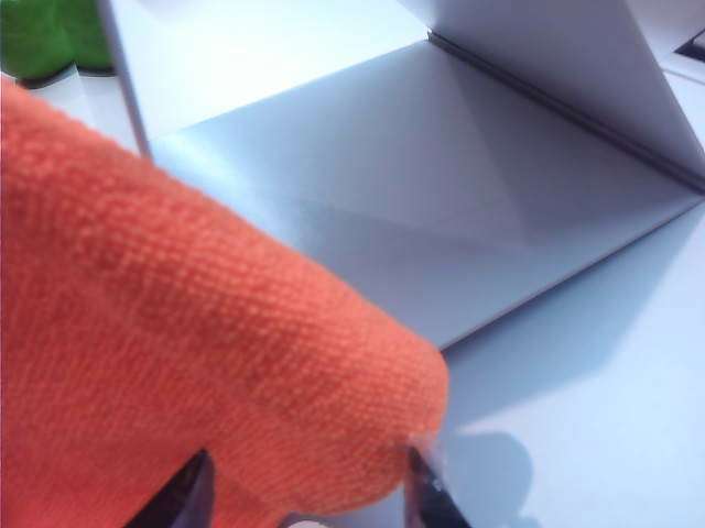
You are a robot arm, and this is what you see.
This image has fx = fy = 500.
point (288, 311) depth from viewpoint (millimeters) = 95
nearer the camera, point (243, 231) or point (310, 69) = point (243, 231)
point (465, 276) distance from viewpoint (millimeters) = 192
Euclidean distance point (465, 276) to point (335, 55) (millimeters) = 215
